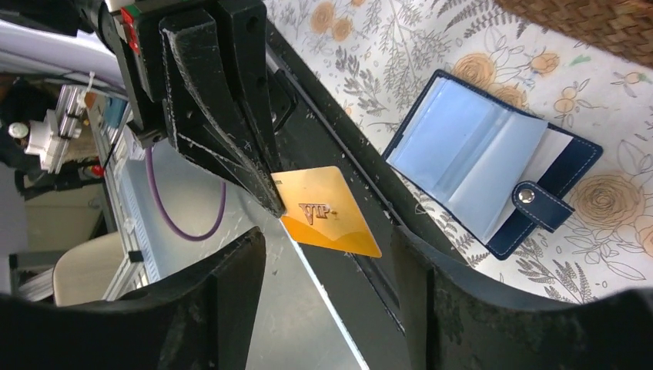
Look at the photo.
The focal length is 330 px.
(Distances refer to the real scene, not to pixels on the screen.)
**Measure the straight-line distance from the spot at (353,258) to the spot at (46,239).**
Around 244 cm.

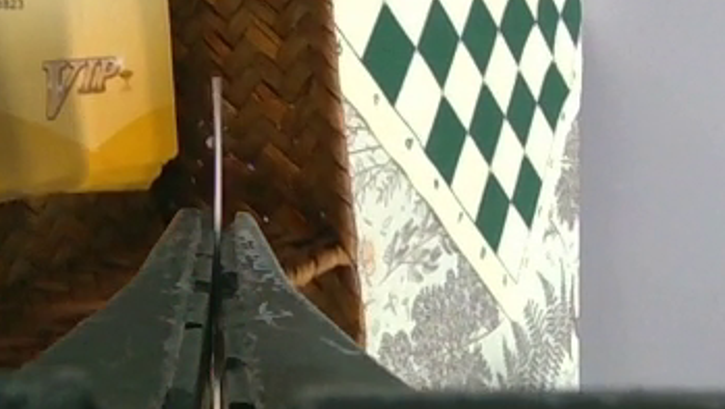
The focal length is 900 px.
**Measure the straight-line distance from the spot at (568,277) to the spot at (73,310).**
Around 49 cm.

